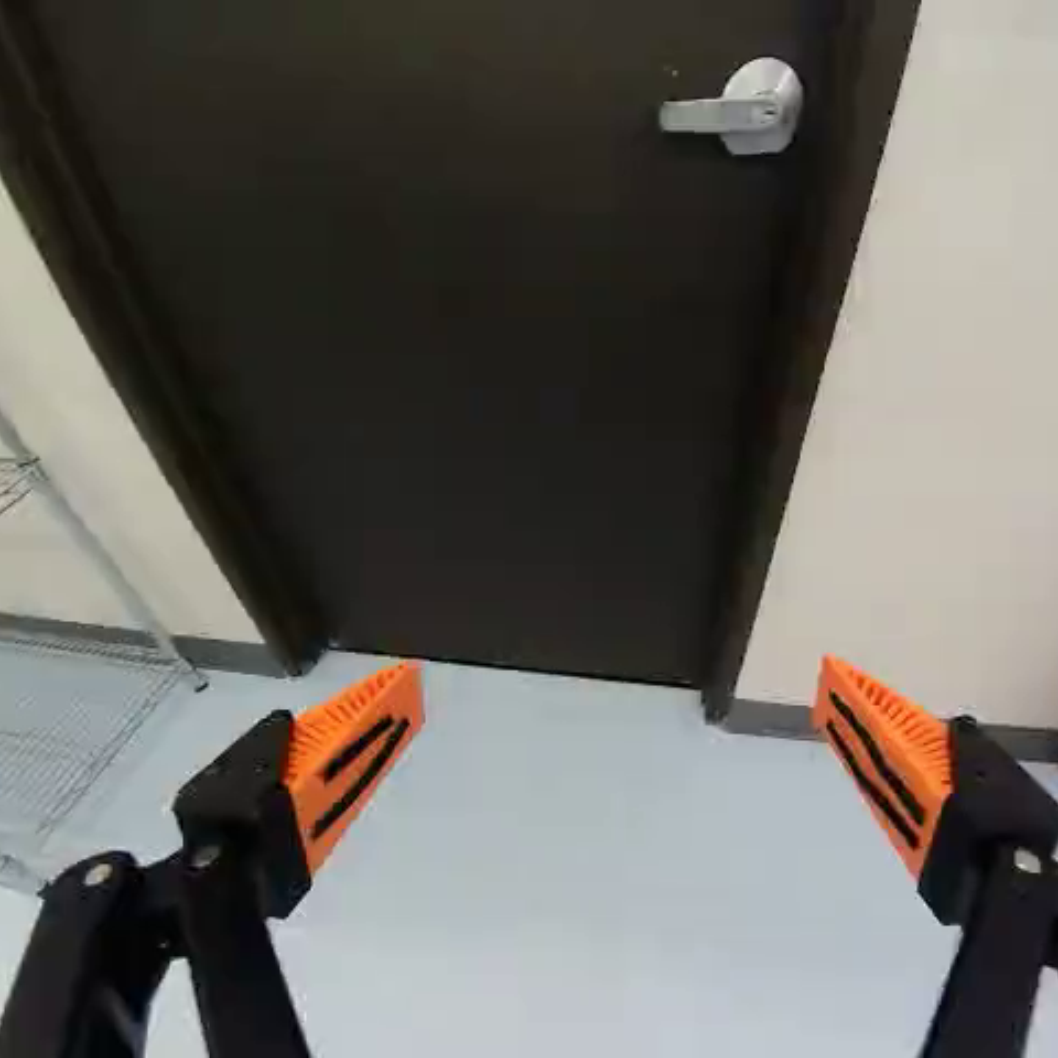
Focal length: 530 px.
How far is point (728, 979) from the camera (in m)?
0.76
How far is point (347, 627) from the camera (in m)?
1.16
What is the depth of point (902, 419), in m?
0.67
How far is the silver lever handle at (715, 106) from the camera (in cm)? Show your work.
True size ≈ 14.3 cm
Opposite edges: (662, 106), (803, 106)
Size in pixels = 803 − 662 = 141 px
Distance from the camera = focal length × true size ÷ size in pixels = 530 × 14.3 ÷ 141 = 53.8 cm
